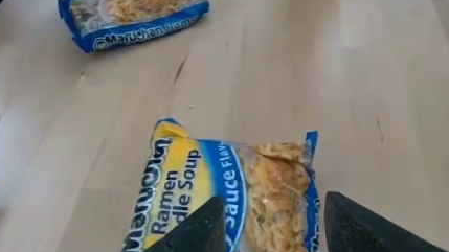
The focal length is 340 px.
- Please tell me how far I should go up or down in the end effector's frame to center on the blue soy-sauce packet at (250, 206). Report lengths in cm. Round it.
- 3cm down
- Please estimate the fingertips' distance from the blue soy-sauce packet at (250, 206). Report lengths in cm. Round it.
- roughly 8cm
